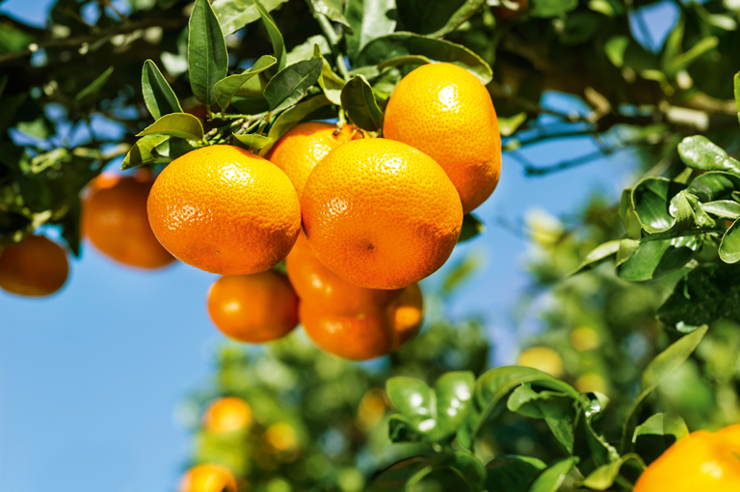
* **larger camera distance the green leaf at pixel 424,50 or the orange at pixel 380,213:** The green leaf
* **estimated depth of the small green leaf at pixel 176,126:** 30.3 cm
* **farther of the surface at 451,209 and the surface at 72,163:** The surface at 72,163
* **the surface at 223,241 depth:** 29.7 cm
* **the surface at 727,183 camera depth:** 31.1 cm
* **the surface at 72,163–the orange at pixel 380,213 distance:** 24.0 cm
